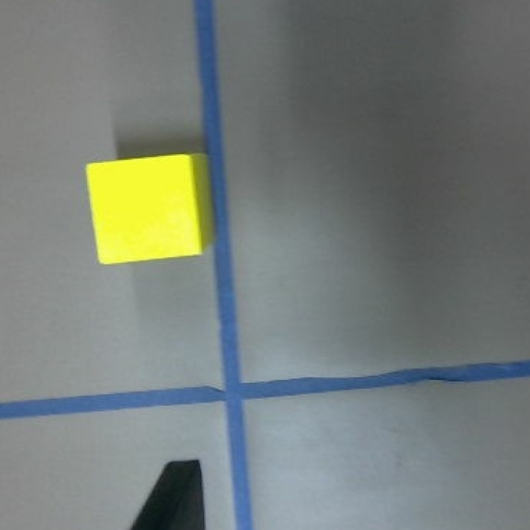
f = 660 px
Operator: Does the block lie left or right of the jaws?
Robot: left
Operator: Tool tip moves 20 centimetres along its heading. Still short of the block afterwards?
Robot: No.
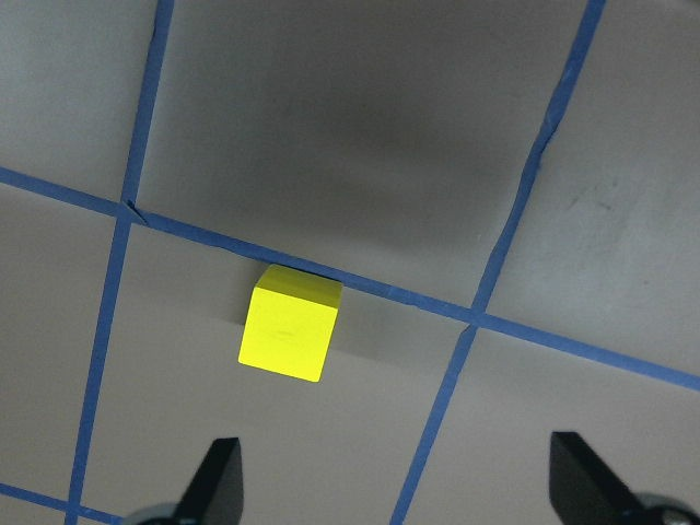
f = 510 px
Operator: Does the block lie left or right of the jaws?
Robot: left
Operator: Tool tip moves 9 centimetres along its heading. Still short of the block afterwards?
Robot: Yes.
